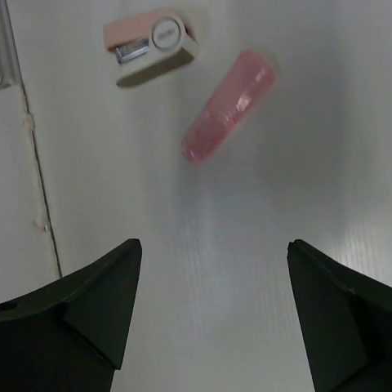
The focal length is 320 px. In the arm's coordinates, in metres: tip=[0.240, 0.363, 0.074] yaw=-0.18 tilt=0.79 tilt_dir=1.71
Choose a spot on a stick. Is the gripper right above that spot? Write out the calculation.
Stick: pixel (226, 106)
Spot straight below the gripper: (252, 215)
Offset right in the picture ≈ -0.017 m
Offset up in the picture ≈ 0.077 m
Picture right, in the arm's axes = (cos(yaw), sin(yaw)) = (cos(-0.18), sin(-0.18)) = (0.984, -0.179)
Picture up, in the arm's axes = (-sin(yaw), cos(yaw)) = (0.179, 0.984)
Move = offset right * picture right + offset up * picture up = -0.017 * (0.984, -0.179) + 0.077 * (0.179, 0.984) = (-0.003, 0.079) m
Target = tip + move = (0.240, 0.363) + (-0.003, 0.079) = (0.237, 0.442) m
Distance to move = sqrt((-0.003)^2 + 0.079^2) = 0.079 m
Lined up (within 0.02 m)? 0.079 >= 0.02, so no
